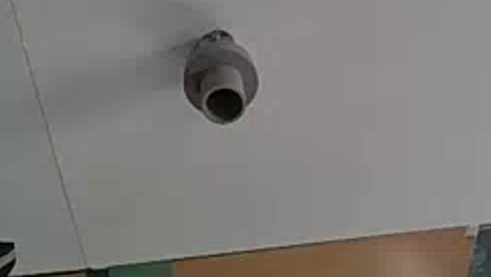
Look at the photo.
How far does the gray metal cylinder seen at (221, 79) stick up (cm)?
11.4 cm
